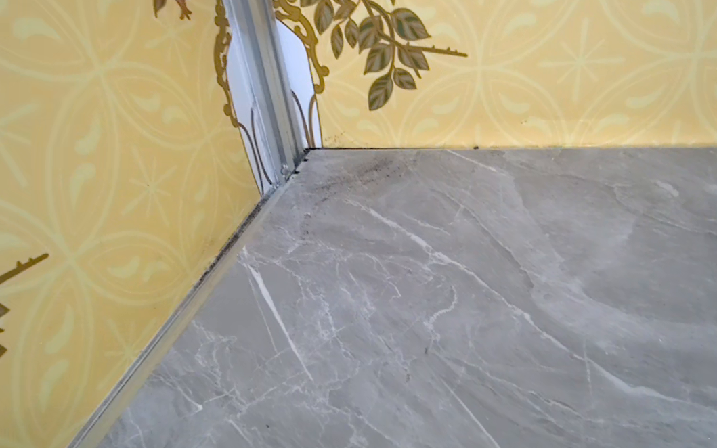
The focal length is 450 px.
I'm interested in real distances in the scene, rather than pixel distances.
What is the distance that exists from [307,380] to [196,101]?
0.280 meters

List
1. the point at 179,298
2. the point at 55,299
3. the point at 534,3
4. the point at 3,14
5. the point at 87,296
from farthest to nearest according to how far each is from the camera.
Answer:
the point at 534,3 > the point at 179,298 > the point at 87,296 > the point at 55,299 > the point at 3,14

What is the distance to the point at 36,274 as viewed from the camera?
0.291 meters

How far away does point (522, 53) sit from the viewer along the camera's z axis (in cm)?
45.1

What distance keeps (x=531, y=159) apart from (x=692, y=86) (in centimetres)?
14.8

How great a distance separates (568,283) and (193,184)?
0.324 m

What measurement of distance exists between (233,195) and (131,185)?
12.6 centimetres

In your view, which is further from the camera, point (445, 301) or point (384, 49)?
point (384, 49)

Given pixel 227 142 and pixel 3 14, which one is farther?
pixel 227 142

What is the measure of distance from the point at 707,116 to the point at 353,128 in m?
0.341

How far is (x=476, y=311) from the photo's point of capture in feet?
0.972

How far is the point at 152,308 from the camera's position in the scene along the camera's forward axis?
37.1 centimetres

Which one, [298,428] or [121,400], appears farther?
[121,400]

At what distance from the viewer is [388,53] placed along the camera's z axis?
1.586 ft

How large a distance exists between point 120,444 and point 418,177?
31.9 cm

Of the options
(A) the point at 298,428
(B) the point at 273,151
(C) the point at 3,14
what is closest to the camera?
(A) the point at 298,428

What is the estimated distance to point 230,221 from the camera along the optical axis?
0.468 m

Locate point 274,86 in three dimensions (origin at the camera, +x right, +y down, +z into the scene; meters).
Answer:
(-0.095, -0.142, 0.515)

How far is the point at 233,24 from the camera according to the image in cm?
47.6

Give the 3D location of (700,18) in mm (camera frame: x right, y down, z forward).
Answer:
(283, -158, 405)

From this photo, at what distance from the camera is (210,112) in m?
0.445

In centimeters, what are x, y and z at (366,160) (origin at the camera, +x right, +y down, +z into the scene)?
(0.7, -6.2, 48.7)

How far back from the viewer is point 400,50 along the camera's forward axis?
0.479 meters
